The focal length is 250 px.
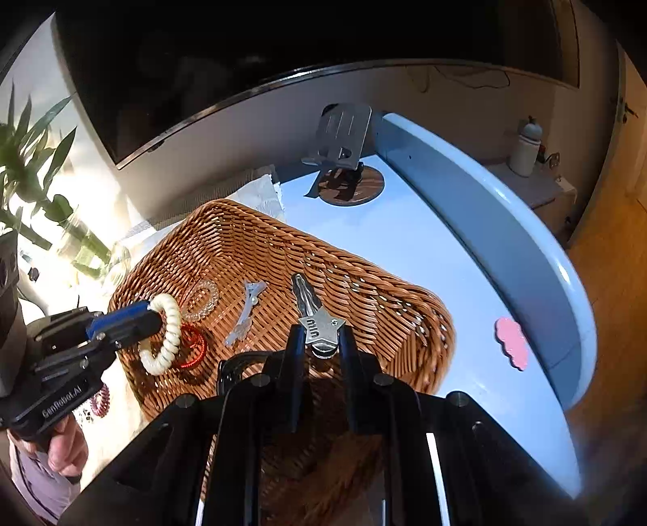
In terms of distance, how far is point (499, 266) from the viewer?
0.19 metres

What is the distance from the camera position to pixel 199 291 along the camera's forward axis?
0.25 m

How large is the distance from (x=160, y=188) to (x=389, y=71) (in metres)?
0.45

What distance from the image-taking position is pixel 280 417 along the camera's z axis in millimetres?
67

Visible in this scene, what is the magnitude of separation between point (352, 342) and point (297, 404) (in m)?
0.04

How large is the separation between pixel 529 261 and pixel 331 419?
19.6 cm

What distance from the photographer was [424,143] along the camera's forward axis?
239 mm

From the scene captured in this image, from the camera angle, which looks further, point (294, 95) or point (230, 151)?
point (230, 151)

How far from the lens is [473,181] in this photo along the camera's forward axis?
188 mm

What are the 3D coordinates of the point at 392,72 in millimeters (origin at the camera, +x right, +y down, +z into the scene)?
(117, -327, 304)

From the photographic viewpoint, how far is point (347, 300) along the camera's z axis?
190 millimetres

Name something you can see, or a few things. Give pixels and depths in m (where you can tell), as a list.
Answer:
- pale blue table [425, 251]: 0.247 m
- red cord bracelet [192, 346]
- star [320, 326]: 0.132 m
- translucent clip [247, 312]: 0.220 m
- glass vase [87, 247]
- pink spiral tie [100, 401]

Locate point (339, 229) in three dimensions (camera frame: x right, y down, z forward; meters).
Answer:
(0.020, -0.048, 0.292)

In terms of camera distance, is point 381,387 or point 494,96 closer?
point 381,387

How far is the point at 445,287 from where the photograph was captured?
217 mm

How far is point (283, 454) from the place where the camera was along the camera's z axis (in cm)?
14.0

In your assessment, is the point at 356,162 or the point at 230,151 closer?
the point at 356,162

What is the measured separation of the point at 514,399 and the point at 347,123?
338 mm
